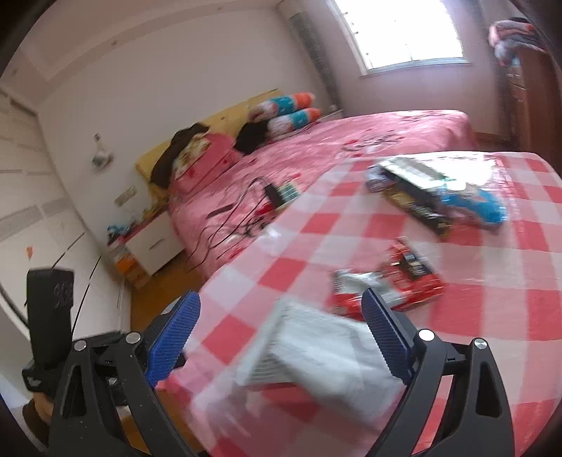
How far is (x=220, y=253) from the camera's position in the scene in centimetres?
62.0

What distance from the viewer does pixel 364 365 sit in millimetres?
129

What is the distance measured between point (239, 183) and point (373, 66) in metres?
2.465

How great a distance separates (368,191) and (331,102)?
2.981 meters

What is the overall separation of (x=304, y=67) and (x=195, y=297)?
3.407 metres

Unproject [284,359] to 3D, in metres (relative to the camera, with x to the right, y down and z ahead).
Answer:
(0.001, 0.091, 0.137)

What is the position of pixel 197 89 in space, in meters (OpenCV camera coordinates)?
(-0.953, -1.585, 1.874)

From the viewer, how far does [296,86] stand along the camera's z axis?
2.506 m

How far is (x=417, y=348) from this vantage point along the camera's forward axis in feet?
0.204

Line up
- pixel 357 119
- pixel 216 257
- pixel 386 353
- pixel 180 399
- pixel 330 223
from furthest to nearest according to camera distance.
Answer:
pixel 357 119, pixel 216 257, pixel 330 223, pixel 180 399, pixel 386 353

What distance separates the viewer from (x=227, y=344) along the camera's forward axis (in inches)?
8.97

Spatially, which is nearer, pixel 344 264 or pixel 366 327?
pixel 366 327

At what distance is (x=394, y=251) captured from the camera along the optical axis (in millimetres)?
211

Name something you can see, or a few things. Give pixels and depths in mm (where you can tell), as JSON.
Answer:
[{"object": "red wrapper", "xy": [403, 281], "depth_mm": 183}, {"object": "blue packet", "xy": [471, 207]}, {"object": "grey-white bag", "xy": [316, 347], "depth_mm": 145}, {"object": "white nightstand", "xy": [151, 242], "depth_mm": 1692}]

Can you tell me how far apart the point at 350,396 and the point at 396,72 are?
289.6 cm

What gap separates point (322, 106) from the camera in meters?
2.756

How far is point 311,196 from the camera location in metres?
0.443

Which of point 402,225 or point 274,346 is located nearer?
point 274,346
